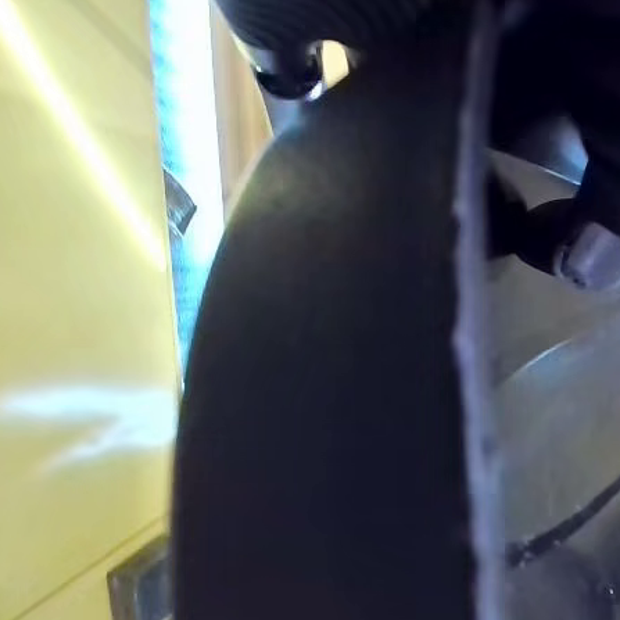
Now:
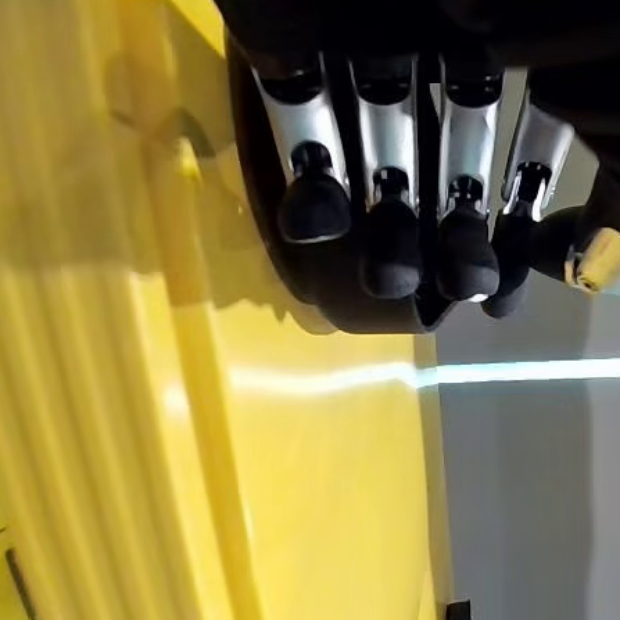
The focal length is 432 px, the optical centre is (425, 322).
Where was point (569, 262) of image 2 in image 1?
on the gripper
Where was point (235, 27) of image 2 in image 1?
on the gripper
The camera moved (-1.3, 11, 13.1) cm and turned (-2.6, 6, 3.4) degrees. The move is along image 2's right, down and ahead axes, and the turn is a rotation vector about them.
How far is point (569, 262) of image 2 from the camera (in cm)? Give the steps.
Same point in image 1: it moves with the camera, so can't triangulate
Depth by eye ≈ 10.5 cm
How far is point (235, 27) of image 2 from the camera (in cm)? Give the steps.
Same point in image 1: it moves with the camera, so can't triangulate
Depth by eye ≈ 7.3 cm
